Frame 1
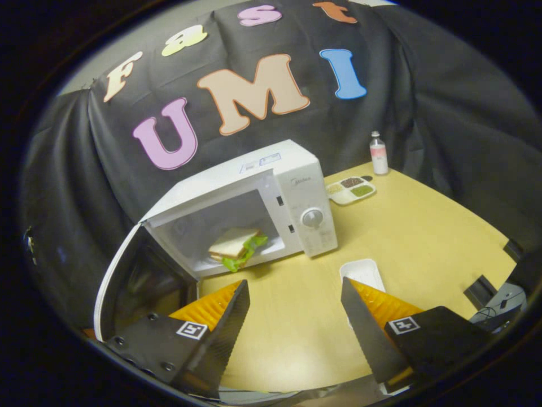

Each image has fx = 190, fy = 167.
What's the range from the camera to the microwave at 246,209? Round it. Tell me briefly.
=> Estimated at 66 cm.
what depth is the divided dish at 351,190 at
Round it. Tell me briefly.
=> About 57 cm.
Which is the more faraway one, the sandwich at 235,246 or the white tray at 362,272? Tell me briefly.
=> Probably the sandwich.
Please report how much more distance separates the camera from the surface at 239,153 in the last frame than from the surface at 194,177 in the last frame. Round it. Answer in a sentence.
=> I'd say 13 cm.
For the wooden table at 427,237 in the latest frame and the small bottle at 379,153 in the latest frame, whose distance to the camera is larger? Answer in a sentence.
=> The small bottle lies farther out.
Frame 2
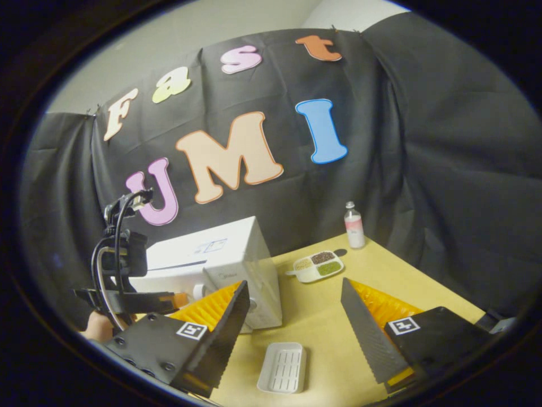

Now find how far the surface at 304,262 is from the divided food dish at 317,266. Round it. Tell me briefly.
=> About 6 cm, straight-line.
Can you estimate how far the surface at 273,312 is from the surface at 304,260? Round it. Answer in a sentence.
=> That's roughly 32 cm.
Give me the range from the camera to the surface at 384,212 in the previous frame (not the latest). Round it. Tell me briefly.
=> Roughly 43 cm.
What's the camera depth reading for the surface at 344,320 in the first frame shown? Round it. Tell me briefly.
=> Roughly 24 cm.
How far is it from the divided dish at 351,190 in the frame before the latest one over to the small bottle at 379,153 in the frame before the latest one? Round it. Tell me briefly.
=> 20 cm or so.
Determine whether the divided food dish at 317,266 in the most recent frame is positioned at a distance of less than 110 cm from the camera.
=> yep
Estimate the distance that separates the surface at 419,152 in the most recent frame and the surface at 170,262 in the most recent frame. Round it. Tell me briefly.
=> Roughly 99 cm in a straight line.
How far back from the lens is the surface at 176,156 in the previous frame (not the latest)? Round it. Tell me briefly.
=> Looks like 66 cm.
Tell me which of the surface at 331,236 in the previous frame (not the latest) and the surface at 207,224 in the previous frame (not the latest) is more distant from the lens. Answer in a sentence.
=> The surface at 207,224 in the previous frame (not the latest) is deeper.
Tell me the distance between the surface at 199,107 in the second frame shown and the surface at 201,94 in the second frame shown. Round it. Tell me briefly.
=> Best guess: 7 cm.
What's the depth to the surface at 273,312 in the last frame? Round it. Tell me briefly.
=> Roughly 32 cm from the viewpoint.
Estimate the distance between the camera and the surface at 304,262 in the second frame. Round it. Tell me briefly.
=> 60 cm, roughly.
